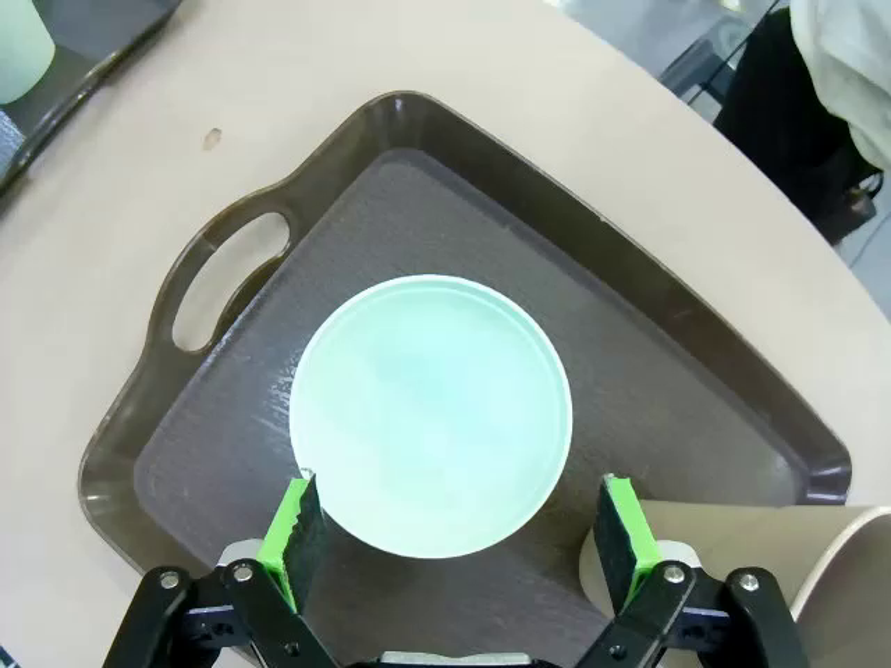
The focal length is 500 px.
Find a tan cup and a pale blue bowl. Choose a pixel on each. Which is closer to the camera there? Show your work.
Tan cup: pixel (827, 555), depth: about 9.8 cm
Pale blue bowl: pixel (432, 404), depth: about 21.7 cm
Depths: 9.8 < 21.7
Answer: tan cup
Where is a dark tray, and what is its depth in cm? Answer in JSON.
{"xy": [409, 191], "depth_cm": 26.3}
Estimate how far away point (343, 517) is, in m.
0.183
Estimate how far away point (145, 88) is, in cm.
25.4
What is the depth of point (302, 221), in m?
0.247
